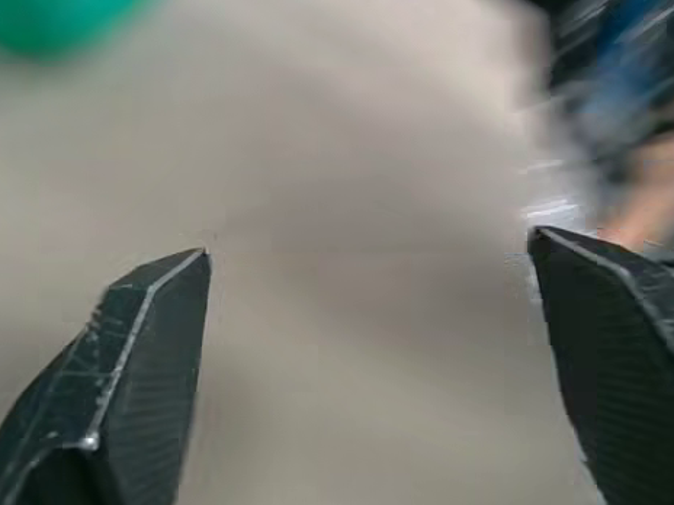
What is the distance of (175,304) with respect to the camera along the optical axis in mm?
80

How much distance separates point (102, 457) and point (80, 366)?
0.011 metres

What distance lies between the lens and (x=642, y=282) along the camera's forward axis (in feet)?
0.235

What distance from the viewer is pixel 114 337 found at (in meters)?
0.066

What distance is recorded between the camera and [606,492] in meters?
0.076

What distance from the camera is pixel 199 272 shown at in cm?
9.3

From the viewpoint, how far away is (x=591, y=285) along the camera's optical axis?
0.260ft

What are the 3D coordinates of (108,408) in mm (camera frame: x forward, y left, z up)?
(60, 24, -16)

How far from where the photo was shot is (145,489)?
0.066 meters

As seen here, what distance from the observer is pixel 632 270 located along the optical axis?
74 millimetres

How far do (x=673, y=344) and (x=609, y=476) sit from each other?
22 mm

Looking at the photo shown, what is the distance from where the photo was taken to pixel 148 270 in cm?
8.2

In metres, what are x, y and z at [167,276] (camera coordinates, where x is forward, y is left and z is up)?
(0.079, 0.024, -0.003)

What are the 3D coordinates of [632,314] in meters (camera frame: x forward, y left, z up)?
(0.069, -0.035, -0.007)
